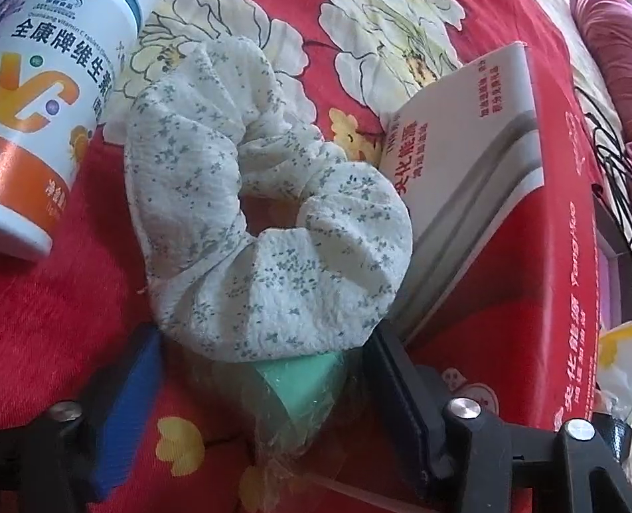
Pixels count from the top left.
Q: Give me the range from the camera to the point at x=490, y=56.
[A] 9.6in
[B] 6.0in
A: [B] 6.0in
Q: From the camera's point of view, is the point at x=178, y=105 more than 2in away?
[A] No
[B] Yes
A: [B] Yes
Q: Figure out whether the point at x=227, y=239 or the point at x=399, y=404 is nearer the camera.
[A] the point at x=399, y=404
[B] the point at x=227, y=239
A: [A] the point at x=399, y=404
Q: Estimate depth: the point at x=24, y=361.
[A] 1.7in
[B] 3.7in
A: [B] 3.7in
Q: Less than 2.2in from the camera: is that where the point at x=297, y=170 is?
[A] Yes
[B] No
A: [B] No
Q: From this vantage point, how far off is the point at x=222, y=124?
[A] 4.4in
[B] 3.1in
A: [A] 4.4in
Q: What is the Euclidean distance between the point at x=222, y=124 and the point at x=178, y=105? Report lengths in inches.
A: 0.5in
Q: Calculate the distance from the point at x=297, y=170 to the point at x=490, y=56.
[A] 4.2in
[B] 5.9in
A: [A] 4.2in
